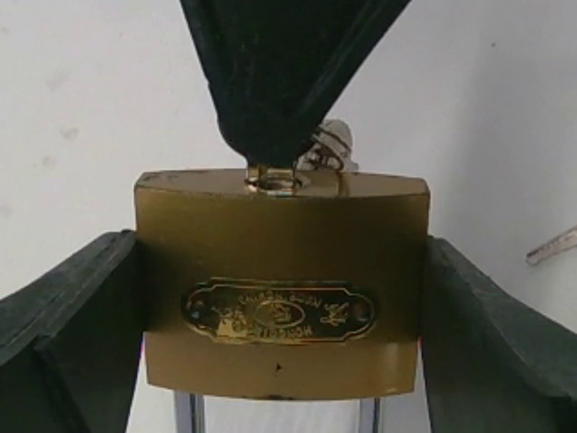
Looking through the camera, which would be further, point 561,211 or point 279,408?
point 279,408

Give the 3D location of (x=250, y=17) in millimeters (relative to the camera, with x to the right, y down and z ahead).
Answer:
(-6, -32, 110)

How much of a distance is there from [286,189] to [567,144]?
0.477 feet

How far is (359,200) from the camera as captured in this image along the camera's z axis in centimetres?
13.0

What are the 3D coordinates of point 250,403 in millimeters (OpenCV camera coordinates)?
(-14, 67, 261)

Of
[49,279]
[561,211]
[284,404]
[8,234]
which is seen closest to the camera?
[49,279]

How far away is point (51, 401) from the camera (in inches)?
3.75

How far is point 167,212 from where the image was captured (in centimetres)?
13.6

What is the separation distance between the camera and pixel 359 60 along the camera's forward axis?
0.367ft

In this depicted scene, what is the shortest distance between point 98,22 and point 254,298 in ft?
0.807

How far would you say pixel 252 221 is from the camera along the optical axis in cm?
13.2

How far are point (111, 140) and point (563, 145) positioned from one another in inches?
7.50

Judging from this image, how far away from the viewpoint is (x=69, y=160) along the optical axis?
32.4 centimetres

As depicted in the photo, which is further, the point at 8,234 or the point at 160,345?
the point at 8,234

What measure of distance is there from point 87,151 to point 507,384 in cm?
27.1

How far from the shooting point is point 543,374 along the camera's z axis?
0.257 feet

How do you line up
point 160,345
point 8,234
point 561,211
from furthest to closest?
point 8,234, point 561,211, point 160,345

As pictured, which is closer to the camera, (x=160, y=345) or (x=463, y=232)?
(x=160, y=345)

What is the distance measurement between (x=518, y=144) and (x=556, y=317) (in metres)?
0.061

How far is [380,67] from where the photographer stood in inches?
10.84

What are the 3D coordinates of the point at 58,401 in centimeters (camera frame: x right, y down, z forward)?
(-3.1, 2.5, 9.8)

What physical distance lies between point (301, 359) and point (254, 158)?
4.2 centimetres

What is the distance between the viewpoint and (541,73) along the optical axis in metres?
0.249
